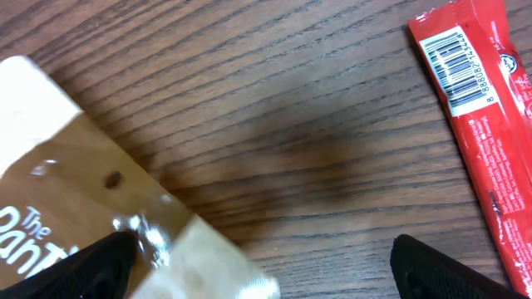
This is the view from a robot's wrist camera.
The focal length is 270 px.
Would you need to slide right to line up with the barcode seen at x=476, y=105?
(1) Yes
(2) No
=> 1
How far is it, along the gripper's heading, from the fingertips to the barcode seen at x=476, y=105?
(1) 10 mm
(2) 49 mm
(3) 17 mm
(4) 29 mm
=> 4
